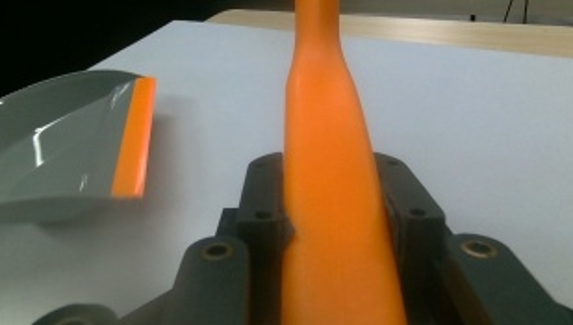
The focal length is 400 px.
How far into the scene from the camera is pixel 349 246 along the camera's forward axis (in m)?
0.077

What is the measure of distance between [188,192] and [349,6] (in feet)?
4.848

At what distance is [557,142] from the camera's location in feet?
0.772

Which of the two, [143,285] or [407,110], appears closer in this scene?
[143,285]

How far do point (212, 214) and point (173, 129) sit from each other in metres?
0.126

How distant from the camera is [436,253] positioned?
0.076 m

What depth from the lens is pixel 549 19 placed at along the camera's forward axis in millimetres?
1211

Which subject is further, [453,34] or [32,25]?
[32,25]

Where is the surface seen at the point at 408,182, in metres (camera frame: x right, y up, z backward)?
(0.027, -0.005, -0.090)

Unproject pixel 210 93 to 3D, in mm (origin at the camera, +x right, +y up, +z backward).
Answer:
(-73, 66, -387)

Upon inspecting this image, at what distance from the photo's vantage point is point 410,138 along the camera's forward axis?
0.882ft

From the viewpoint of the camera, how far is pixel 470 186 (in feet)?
0.735

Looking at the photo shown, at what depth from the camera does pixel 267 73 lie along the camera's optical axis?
1.294 feet

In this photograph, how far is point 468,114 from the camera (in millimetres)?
274

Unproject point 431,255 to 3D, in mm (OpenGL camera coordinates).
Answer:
(27, -18, -76)

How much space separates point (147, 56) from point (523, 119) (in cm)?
43.0

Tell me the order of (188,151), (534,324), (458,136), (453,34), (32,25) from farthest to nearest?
1. (32,25)
2. (453,34)
3. (188,151)
4. (458,136)
5. (534,324)

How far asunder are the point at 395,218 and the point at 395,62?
30.1 cm

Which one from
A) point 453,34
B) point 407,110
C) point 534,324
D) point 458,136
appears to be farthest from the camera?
point 453,34

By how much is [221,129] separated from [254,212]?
0.259 meters

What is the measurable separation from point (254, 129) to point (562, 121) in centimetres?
20.9

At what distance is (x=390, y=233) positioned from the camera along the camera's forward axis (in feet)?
0.265
